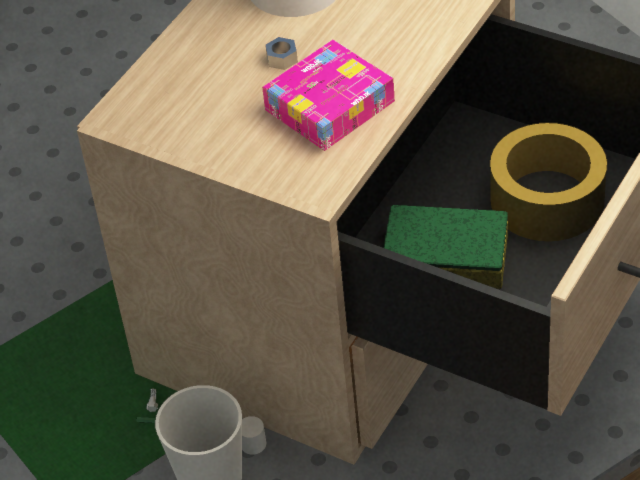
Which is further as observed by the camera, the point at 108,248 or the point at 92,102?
the point at 92,102

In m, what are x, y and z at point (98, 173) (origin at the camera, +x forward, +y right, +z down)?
(1.554, -0.193, -0.058)

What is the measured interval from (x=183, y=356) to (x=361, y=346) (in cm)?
21.3

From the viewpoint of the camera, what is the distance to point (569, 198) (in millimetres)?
1580

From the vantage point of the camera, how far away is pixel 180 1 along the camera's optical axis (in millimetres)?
2161

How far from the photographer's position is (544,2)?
6.918ft

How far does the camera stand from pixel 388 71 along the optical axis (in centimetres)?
154.8

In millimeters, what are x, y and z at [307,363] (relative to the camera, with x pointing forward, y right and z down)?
(1593, -11, 110)

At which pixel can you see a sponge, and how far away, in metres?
(452, 240), 1.578 metres

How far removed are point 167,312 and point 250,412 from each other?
13.3cm

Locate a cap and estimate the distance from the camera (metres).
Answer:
(253,435), 1.672 metres

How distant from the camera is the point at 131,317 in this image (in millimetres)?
1696

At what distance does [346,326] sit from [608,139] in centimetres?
33.0

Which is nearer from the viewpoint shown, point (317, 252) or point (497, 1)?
point (317, 252)

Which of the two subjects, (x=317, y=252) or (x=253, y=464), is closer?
(x=317, y=252)

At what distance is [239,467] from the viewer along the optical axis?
1625 millimetres

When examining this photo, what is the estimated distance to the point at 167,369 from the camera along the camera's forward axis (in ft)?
5.674

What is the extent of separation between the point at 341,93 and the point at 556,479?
426mm

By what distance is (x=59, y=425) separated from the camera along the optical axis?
5.678 feet
